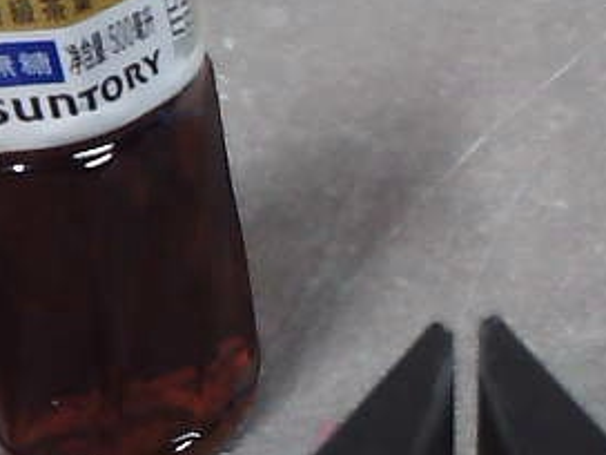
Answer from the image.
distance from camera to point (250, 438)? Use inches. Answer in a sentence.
From the lens, point (250, 438) is about 10.3 inches away.
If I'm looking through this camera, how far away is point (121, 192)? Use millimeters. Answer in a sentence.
The camera sees point (121, 192) at a depth of 203 millimeters.
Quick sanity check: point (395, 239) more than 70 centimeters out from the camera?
No.
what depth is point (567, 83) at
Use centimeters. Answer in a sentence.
The distance from the camera to point (567, 83) is 37.1 centimeters.
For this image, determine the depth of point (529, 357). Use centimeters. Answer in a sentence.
Measured from the camera, point (529, 357) is 11.0 centimeters away.
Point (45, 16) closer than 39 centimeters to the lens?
Yes.
